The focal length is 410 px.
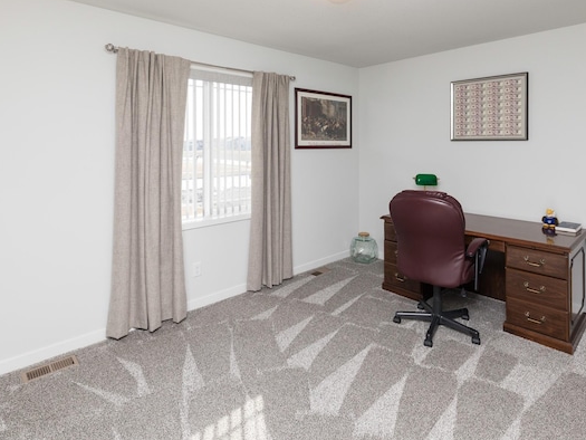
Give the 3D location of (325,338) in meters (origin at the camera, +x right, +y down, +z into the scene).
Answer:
(0.23, 0.85, 2.88)

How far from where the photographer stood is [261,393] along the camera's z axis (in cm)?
226

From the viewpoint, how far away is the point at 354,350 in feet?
8.90

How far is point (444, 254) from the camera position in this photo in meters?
2.70

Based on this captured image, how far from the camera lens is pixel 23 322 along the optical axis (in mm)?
2626

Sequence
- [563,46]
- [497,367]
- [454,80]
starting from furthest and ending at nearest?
[454,80]
[563,46]
[497,367]

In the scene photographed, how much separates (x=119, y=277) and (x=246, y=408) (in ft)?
4.51

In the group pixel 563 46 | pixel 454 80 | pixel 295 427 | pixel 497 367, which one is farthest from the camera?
pixel 454 80

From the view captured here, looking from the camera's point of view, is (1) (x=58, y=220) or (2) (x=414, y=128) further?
(2) (x=414, y=128)

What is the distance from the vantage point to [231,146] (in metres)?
3.62

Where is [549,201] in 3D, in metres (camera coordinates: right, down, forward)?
(2.14, -0.15, 3.31)

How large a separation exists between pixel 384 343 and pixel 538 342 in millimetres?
1061

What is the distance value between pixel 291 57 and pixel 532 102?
7.25 feet

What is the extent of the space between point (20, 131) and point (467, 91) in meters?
3.55

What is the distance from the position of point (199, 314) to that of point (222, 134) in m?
1.54

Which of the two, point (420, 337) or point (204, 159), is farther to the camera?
point (204, 159)

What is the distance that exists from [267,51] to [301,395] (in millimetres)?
2983

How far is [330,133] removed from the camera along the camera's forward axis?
14.7 ft

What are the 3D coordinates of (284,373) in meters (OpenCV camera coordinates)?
(-0.05, 0.93, 2.45)

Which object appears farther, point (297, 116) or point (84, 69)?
point (297, 116)

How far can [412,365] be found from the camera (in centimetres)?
250

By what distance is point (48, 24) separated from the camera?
2.56 metres

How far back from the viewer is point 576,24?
3.01 metres
